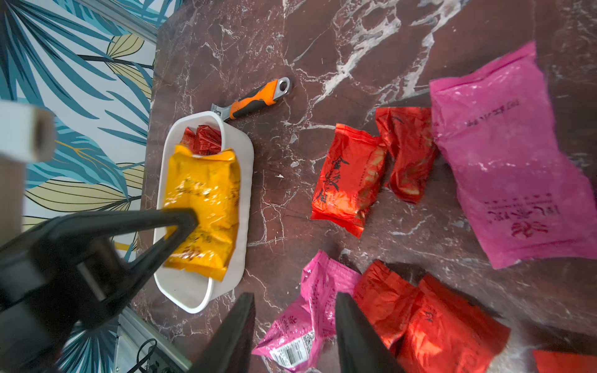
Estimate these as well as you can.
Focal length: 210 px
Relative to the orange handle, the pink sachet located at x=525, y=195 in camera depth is closer.
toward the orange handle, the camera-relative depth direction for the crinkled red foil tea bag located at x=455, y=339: farther
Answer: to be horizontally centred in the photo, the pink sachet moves left.
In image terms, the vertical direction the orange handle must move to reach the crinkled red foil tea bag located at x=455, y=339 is down.
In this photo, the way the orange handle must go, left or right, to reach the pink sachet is right.
